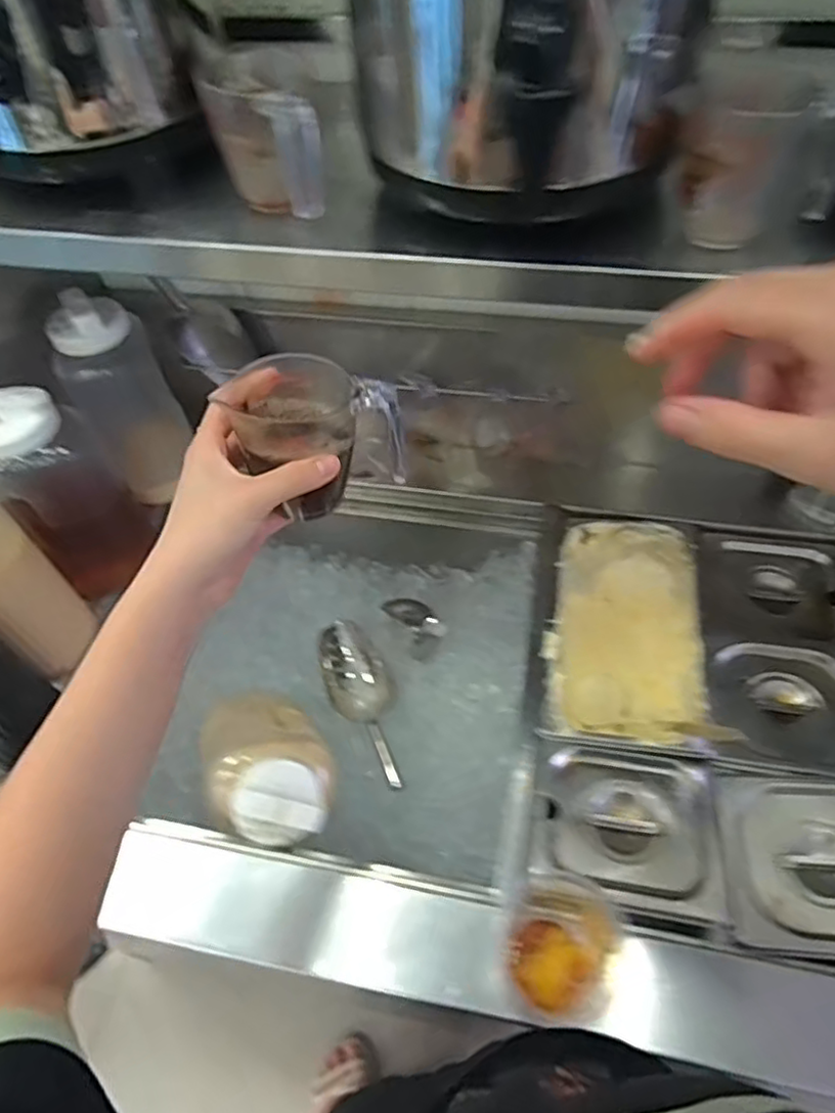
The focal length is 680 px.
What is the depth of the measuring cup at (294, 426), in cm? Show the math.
Edge pixels: (209, 401), (397, 401)
Real span ≈ 12.2 cm
Span in the image = 397 - 209 = 188 px
Distance = focal length × real span / span in the image = 680 × 12.2 / 188 = 44.1 cm
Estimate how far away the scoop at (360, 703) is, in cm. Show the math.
Edge pixels: (323, 628), (403, 788)
Real span ≈ 24.9 cm
Span in the image = √((403 - 323)² + (788 - 628)²) = 179 px
Distance = focal length × real span / span in the image = 680 × 24.9 / 179 = 94.6 cm
